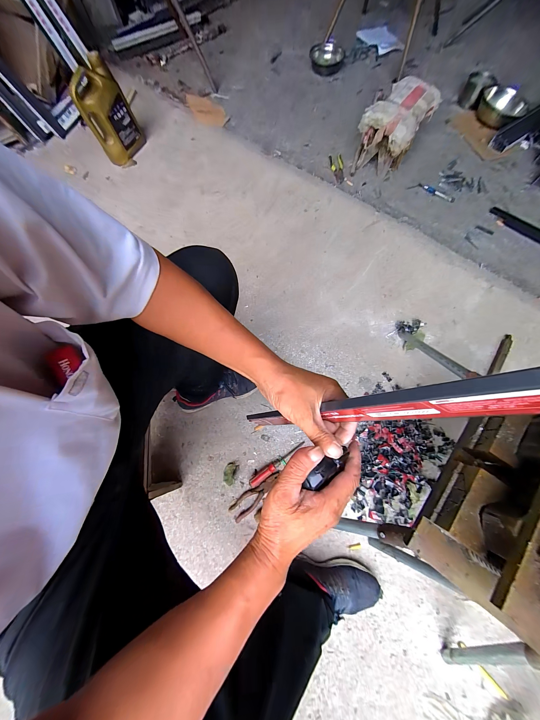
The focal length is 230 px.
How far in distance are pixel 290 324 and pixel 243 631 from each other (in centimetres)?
74.1

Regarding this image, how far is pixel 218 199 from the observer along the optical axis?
39.86 inches

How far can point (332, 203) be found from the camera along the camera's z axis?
38.78 inches

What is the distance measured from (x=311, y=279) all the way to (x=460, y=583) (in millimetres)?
844

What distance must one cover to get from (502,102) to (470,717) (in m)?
2.349

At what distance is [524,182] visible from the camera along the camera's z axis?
1.075 metres

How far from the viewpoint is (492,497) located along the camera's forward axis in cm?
34.1

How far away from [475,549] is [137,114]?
79.49 inches

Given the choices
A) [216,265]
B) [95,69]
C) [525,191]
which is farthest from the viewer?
[525,191]

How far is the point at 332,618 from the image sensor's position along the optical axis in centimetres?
50.1

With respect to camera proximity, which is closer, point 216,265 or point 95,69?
point 216,265

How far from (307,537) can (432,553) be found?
28.4 centimetres

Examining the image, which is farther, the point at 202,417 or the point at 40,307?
the point at 202,417

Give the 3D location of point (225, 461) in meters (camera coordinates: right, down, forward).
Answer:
(-0.140, 0.315, 0.712)

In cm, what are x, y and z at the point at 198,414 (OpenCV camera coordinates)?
(-23.7, 18.0, 75.6)

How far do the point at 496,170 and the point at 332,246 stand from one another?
3.240 ft

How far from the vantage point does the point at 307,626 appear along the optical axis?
0.434 meters

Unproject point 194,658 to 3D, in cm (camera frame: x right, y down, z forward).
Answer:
(-6.7, 26.3, 20.2)

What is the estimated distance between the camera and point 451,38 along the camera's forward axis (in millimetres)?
1428

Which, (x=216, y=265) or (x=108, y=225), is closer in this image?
(x=108, y=225)

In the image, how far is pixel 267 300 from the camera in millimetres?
867

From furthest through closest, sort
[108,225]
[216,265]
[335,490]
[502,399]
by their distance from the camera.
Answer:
[216,265] > [335,490] > [108,225] > [502,399]

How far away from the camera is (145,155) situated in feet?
3.755
